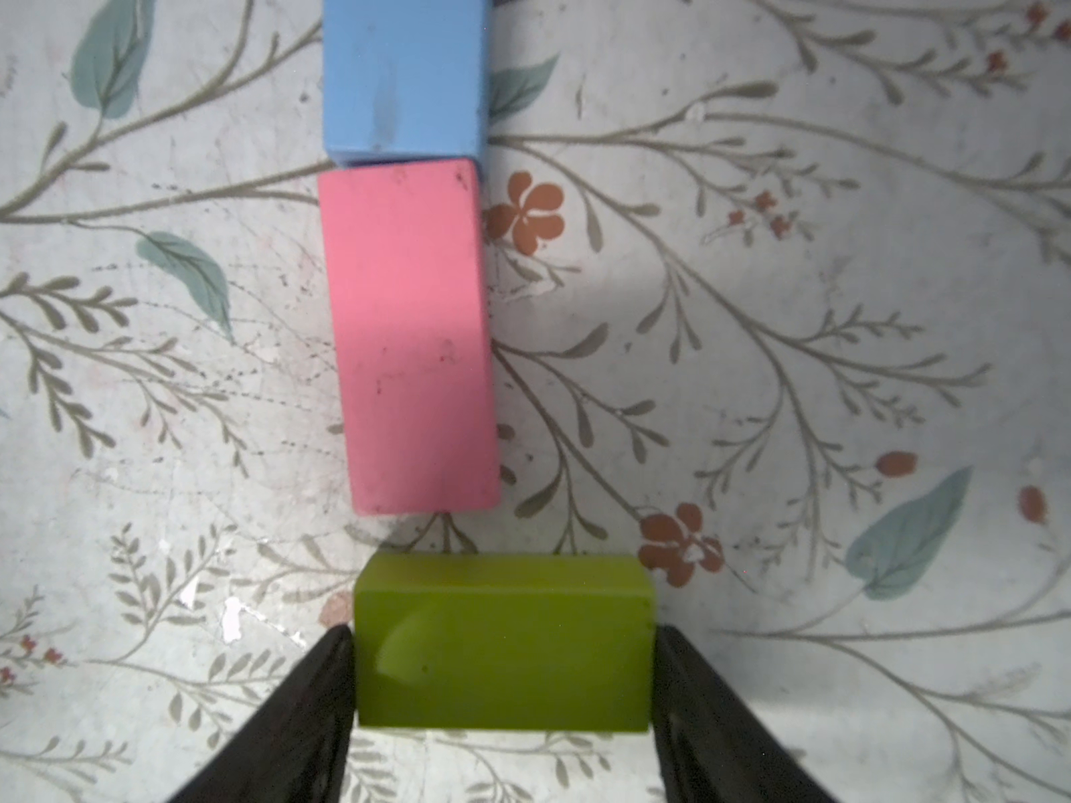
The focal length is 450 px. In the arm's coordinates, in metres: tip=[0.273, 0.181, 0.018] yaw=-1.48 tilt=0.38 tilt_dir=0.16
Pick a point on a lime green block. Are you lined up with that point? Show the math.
Lime green block: at (505, 640)
Spot straight below the gripper: (510, 650)
Gap right in the picture ~ -0.001 m
Gap up in the picture ~ 0.006 m
Picture right, in the arm's axes = (cos(yaw), sin(yaw)) = (cos(-1.48), sin(-1.48)) = (0.091, -0.996)
Picture up, in the arm's axes = (-sin(yaw), cos(yaw)) = (0.996, 0.091)
Move = gap right * picture right + gap up * picture up = -0.001 * (0.091, -0.996) + 0.006 * (0.996, 0.091) = (0.006, 0.002) m
Target = tip + move = (0.273, 0.181) + (0.006, 0.002) = (0.279, 0.183) m
Length of the move = sqrt(0.006**2 + 0.002**2) = 0.006 m
Lined up (within 0.02 m)? 0.006 < 0.02, so yes
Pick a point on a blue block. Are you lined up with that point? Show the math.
Blue block: at (402, 75)
Spot straight below the gripper: (510, 650)
Gap right in the picture ~ -0.020 m
Gap up in the picture ~ 0.103 m
Picture right, in the arm's axes = (cos(yaw), sin(yaw)) = (cos(-1.48), sin(-1.48)) = (0.091, -0.996)
Picture up, in the arm's axes = (-sin(yaw), cos(yaw)) = (0.996, 0.091)
Move = gap right * picture right + gap up * picture up = -0.020 * (0.091, -0.996) + 0.103 * (0.996, 0.091) = (0.101, 0.029) m
Target = tip + move = (0.273, 0.181) + (0.101, 0.029) = (0.374, 0.210) m
Length of the move = sqrt(0.101**2 + 0.029**2) = 0.105 m
Lined up (within 0.02 m)? 0.105 >= 0.02, so no
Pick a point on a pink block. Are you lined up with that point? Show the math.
Pink block: at (414, 333)
Spot straight below the gripper: (510, 650)
Gap right in the picture ~ -0.018 m
Gap up in the picture ~ 0.062 m
Picture right, in the arm's axes = (cos(yaw), sin(yaw)) = (cos(-1.48), sin(-1.48)) = (0.091, -0.996)
Picture up, in the arm's axes = (-sin(yaw), cos(yaw)) = (0.996, 0.091)
Move = gap right * picture right + gap up * picture up = -0.018 * (0.091, -0.996) + 0.062 * (0.996, 0.091) = (0.060, 0.024) m
Target = tip + move = (0.273, 0.181) + (0.060, 0.024) = (0.333, 0.205) m
Length of the move = sqrt(0.060**2 + 0.024**2) = 0.065 m
Lined up (within 0.02 m)? 0.065 >= 0.02, so no
